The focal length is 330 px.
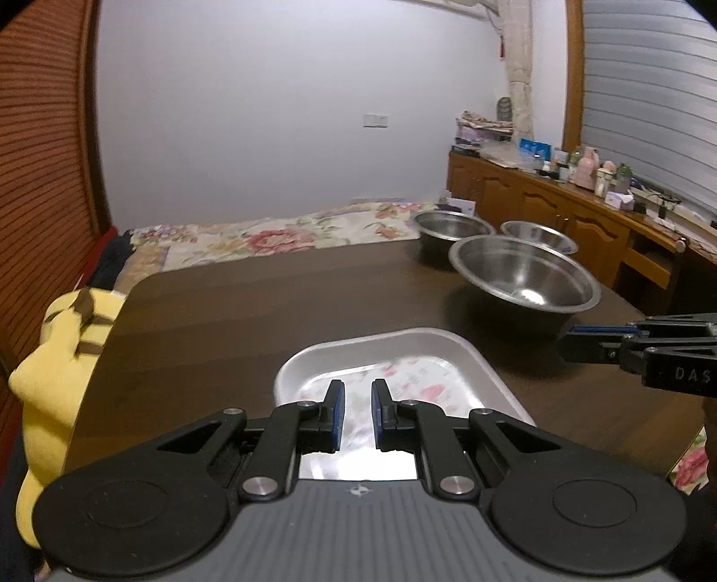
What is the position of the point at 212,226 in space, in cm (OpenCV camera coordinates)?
(-68.5, -37.2, 136.3)

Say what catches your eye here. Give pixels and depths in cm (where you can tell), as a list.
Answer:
- dark wooden table [269, 304]: 35.6 cm
- floral bed [269, 232]: 130.5 cm
- yellow plush toy [58, 358]
- wooden sideboard [560, 210]: 139.6 cm

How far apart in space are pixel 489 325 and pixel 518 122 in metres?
2.17

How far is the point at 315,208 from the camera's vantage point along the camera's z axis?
2222mm

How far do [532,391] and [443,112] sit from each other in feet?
7.91

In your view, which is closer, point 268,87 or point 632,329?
point 632,329

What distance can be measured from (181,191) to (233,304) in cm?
197.2

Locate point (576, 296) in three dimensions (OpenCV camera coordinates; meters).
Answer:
(0.253, -0.015, 0.338)

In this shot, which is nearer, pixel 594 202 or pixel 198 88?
pixel 594 202

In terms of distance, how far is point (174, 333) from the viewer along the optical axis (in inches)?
12.01

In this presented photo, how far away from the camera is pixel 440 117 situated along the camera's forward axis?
209.5 cm

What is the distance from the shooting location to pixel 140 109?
1.45 m

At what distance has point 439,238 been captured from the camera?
1.445ft

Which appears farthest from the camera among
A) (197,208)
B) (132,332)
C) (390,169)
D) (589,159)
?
(390,169)

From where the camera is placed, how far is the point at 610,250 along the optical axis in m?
1.15

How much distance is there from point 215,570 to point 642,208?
1917 mm

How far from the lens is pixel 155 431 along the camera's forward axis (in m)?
0.20

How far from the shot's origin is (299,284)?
0.39 m
